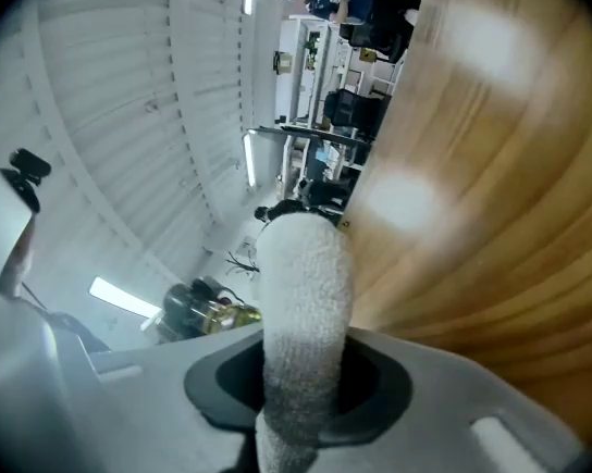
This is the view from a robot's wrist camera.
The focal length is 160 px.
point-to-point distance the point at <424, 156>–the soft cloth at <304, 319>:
0.20 m.
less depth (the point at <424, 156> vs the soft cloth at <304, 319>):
The soft cloth at <304, 319>.
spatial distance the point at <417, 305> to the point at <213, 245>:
3.61 m.
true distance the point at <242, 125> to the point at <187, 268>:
3.16 m.
